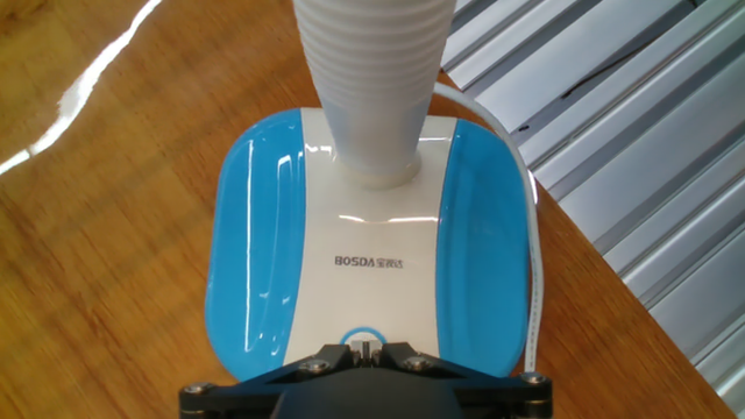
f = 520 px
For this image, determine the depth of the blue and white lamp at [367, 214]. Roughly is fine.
273 millimeters

